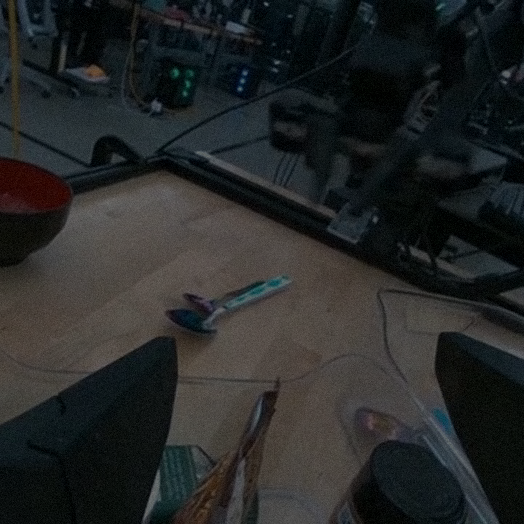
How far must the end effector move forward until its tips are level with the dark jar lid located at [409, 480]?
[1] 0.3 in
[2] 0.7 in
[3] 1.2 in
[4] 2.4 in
4

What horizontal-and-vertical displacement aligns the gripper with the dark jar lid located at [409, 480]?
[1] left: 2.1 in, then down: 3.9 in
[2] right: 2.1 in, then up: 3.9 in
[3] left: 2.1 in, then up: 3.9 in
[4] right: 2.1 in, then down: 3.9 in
4

